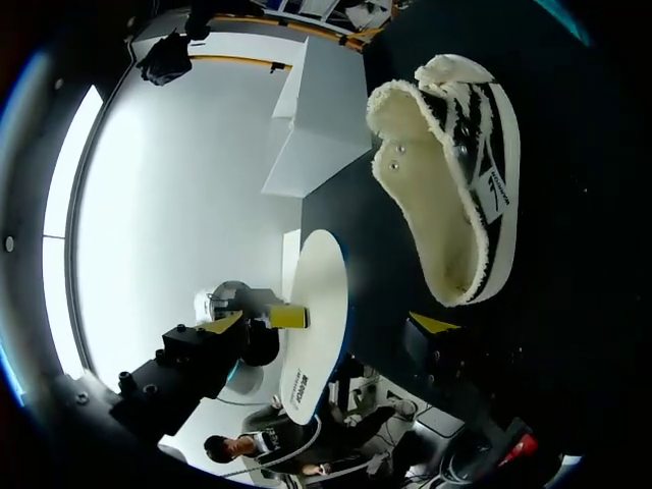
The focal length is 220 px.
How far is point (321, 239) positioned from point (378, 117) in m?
0.11

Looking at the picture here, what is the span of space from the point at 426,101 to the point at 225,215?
1467mm

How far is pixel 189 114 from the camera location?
120.7cm

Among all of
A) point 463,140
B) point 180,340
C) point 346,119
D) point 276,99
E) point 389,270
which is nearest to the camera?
point 180,340

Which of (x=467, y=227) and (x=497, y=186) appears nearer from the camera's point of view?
(x=497, y=186)

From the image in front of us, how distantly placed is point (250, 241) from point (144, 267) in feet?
2.74

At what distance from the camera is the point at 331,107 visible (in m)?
0.32

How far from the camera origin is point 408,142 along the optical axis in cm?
16.0

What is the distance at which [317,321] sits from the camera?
0.18 metres

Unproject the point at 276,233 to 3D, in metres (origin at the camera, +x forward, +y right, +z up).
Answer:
(1.495, -0.360, 0.061)

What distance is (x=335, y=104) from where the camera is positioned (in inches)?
12.61

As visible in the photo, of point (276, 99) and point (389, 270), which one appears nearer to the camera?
point (389, 270)

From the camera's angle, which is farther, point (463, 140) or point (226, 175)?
point (226, 175)

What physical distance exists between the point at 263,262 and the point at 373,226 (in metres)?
1.25

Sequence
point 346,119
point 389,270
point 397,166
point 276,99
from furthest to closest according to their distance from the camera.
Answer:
point 276,99, point 346,119, point 389,270, point 397,166

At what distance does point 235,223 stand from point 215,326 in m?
1.43

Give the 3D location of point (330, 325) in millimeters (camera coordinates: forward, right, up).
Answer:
(168, 3, -68)

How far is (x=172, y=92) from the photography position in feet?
3.68

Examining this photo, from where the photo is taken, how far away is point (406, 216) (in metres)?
0.17

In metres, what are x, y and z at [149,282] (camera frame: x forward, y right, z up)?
(1.098, -1.243, -0.281)

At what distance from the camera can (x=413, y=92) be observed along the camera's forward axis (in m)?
0.10

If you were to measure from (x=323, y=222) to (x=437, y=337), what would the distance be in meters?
0.46

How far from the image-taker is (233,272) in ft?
4.50
